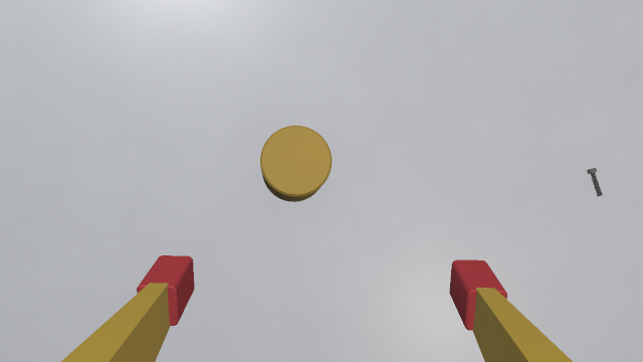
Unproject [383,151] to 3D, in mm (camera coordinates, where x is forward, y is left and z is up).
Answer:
(407, -44, 21)

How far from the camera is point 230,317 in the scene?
387 mm

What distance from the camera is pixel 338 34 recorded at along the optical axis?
1.353ft

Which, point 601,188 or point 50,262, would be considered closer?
point 50,262

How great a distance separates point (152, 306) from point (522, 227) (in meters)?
0.33

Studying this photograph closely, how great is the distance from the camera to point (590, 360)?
1.324 ft

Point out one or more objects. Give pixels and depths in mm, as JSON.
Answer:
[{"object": "bolt", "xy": [595, 181], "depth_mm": 412}, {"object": "cylinder", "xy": [295, 163], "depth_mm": 346}]

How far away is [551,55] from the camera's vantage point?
0.42 meters

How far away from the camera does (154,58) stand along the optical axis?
40.0 centimetres

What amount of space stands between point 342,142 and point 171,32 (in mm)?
143

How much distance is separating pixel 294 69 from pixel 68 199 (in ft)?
0.59

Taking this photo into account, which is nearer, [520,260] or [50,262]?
[50,262]

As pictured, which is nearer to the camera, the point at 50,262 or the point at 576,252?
the point at 50,262

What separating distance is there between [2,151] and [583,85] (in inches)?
16.33

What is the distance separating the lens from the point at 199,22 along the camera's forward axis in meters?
0.41

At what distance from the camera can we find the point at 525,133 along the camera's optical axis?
416 millimetres

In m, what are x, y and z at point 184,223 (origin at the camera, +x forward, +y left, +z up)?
(0.391, 0.094, -0.029)

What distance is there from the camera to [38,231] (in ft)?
1.26
